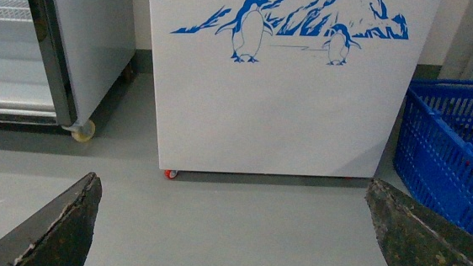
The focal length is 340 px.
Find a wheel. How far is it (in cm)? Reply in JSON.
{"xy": [84, 133], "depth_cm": 91.6}
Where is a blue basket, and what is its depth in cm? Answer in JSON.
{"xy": [434, 150], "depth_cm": 70.1}
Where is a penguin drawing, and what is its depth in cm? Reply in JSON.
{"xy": [249, 24], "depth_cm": 59.5}
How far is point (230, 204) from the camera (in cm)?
77.0
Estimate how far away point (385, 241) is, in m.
0.09
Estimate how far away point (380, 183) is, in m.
0.09
